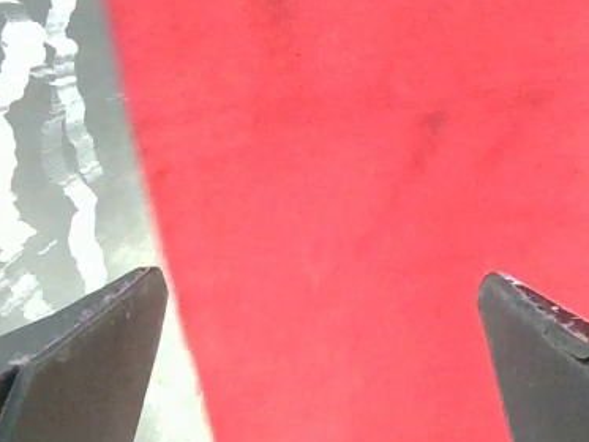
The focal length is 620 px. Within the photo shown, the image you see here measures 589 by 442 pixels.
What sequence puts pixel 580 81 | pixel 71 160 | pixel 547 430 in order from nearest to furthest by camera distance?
pixel 547 430 → pixel 580 81 → pixel 71 160

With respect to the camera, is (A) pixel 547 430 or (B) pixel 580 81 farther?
(B) pixel 580 81

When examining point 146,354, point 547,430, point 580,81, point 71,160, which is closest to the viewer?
point 547,430

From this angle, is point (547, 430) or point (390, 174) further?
point (390, 174)

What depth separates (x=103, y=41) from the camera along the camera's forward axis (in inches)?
11.11

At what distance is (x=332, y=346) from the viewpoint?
32.3 centimetres

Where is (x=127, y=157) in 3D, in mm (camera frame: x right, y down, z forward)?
(-79, -31, 298)

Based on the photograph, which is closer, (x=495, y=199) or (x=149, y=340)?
(x=149, y=340)

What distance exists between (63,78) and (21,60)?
0.067 feet

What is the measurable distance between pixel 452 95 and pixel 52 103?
186mm

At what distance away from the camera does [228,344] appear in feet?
1.067

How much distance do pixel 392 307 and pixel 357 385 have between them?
49 millimetres

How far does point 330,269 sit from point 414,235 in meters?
0.045

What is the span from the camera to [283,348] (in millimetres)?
324

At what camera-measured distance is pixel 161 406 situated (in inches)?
13.33

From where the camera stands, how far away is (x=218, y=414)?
0.337 meters

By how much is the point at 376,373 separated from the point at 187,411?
105 mm

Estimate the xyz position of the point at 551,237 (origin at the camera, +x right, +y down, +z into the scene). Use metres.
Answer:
(0.128, 0.008, 0.300)

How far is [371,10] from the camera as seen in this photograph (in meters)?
0.272

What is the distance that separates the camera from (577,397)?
9.2 cm

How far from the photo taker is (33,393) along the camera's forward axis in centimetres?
8.8

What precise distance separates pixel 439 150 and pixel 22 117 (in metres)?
0.198

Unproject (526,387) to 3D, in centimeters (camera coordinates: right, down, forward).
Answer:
(4.4, 3.2, 11.5)
